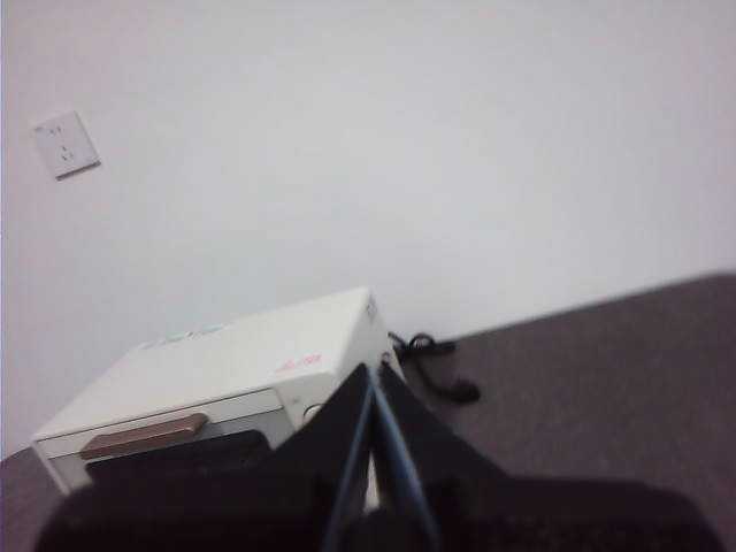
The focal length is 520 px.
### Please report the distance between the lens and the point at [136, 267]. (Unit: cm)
90.3 cm

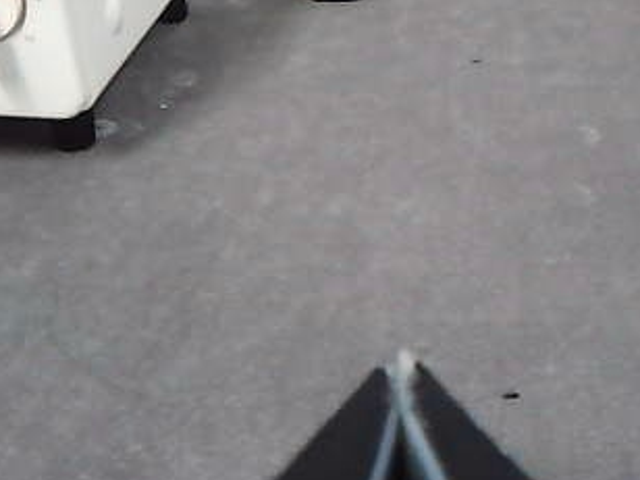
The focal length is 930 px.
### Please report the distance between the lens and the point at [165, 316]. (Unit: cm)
32.5 cm

